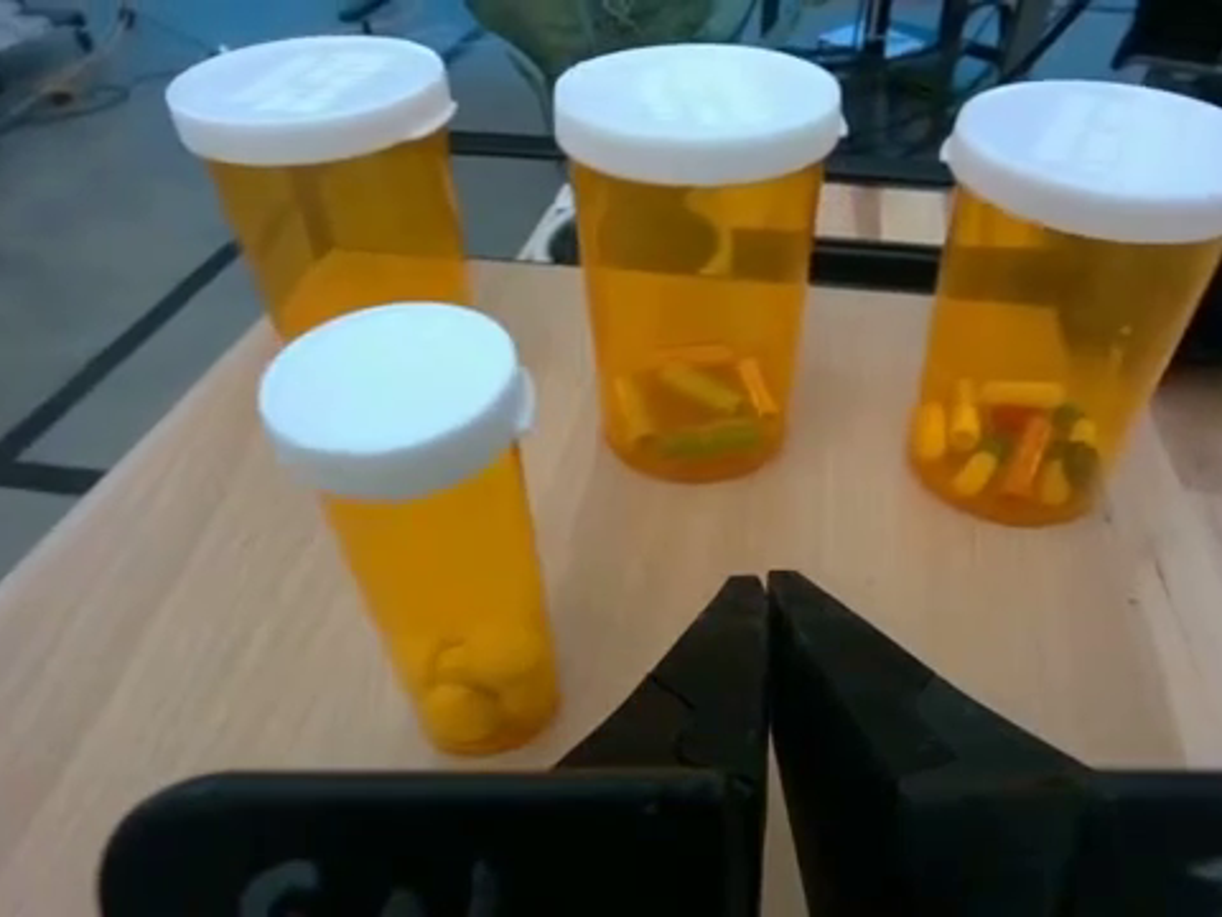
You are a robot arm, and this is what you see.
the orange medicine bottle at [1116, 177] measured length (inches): 2.9
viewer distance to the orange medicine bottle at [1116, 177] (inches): 4.3
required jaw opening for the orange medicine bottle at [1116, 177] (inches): 1.6
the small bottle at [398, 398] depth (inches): 3.2
